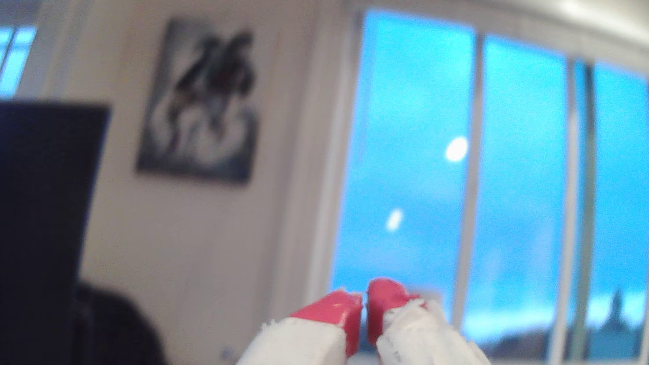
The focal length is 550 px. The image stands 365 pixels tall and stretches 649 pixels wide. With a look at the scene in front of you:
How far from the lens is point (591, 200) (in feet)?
5.070

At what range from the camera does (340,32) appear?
1.560m

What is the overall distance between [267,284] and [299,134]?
42.0cm

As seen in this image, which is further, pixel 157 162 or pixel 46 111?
pixel 157 162

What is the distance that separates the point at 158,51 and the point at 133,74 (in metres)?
0.102

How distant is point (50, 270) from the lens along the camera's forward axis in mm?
679

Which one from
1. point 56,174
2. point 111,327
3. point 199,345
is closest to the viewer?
point 56,174

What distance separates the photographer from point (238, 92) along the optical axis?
1526 mm

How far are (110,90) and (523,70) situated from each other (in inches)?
50.71

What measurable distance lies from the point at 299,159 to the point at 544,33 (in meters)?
0.894

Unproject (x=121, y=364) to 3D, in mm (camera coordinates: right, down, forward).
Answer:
(-352, 317, 844)

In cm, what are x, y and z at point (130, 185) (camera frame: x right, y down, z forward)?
(-55.1, 0.7, 147.0)

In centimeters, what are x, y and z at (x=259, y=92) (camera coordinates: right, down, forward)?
(-18.4, -25.6, 152.6)

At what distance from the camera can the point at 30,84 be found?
4.702 feet

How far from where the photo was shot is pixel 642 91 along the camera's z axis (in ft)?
5.260

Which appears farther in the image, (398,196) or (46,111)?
(398,196)

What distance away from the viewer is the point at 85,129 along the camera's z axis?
2.369ft

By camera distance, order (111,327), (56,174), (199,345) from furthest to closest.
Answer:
1. (199,345)
2. (111,327)
3. (56,174)

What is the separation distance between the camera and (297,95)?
1524mm

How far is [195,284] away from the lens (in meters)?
1.429

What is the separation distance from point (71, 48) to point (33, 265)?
0.988 meters

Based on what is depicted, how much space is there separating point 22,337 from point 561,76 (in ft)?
5.434

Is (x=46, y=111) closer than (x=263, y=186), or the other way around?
(x=46, y=111)
